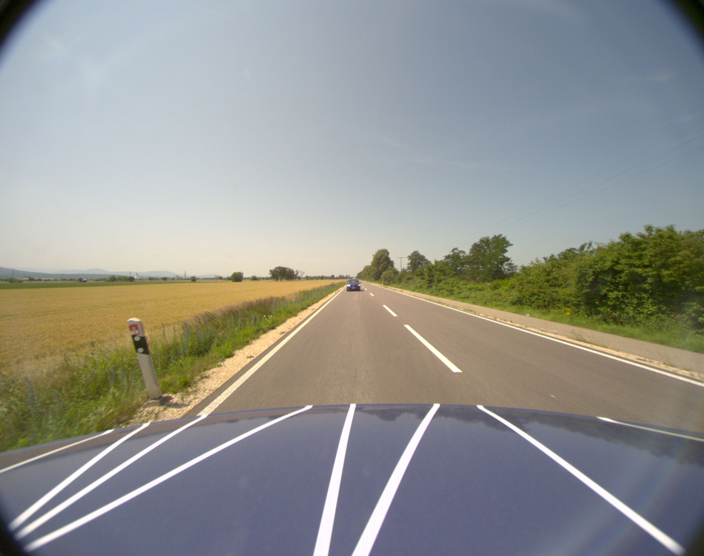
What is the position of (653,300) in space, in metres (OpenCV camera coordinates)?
(9.71, 0.65, 8.01)

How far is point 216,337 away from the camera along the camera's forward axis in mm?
7278

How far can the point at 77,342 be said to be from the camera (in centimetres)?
862

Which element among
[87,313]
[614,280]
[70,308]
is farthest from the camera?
[70,308]

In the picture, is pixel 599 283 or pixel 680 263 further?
pixel 599 283

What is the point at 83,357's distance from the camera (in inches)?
255

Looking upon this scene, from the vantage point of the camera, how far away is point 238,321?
28.9 feet

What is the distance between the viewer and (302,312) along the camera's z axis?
521 inches

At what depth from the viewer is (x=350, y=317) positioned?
10650mm

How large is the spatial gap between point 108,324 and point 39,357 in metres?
5.55

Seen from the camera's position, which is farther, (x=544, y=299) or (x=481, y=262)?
(x=481, y=262)

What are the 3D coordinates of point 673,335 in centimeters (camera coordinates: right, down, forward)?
(892, 153, 689)

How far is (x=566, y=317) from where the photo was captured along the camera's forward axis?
11.0 metres

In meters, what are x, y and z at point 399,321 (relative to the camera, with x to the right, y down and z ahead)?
(1.72, 1.54, 9.26)

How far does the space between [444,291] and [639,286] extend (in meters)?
17.1

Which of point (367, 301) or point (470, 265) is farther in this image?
point (470, 265)

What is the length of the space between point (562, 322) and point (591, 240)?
37.1m

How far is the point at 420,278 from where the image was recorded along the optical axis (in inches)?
1526

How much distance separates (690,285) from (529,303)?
23.1 feet

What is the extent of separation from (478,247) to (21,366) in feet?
243

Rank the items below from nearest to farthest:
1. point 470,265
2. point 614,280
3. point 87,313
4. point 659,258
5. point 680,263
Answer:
point 680,263 < point 659,258 < point 614,280 < point 87,313 < point 470,265

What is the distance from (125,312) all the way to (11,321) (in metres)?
4.73

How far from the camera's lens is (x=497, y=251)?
55.8 meters
